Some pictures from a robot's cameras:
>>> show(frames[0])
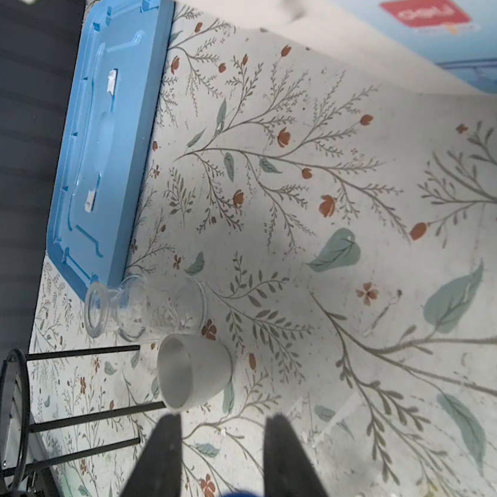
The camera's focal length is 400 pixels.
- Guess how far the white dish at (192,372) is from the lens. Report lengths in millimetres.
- 240 mm
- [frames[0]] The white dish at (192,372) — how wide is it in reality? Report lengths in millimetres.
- 51 mm
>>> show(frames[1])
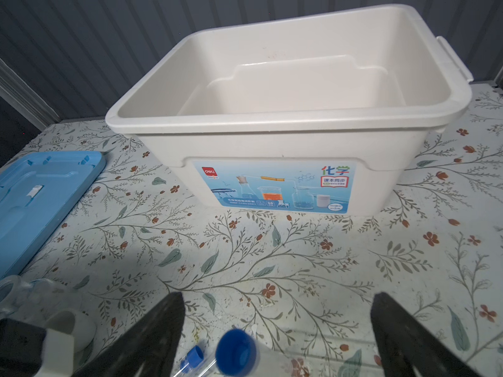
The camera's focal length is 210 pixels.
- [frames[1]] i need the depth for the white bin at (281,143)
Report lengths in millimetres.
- 194 mm
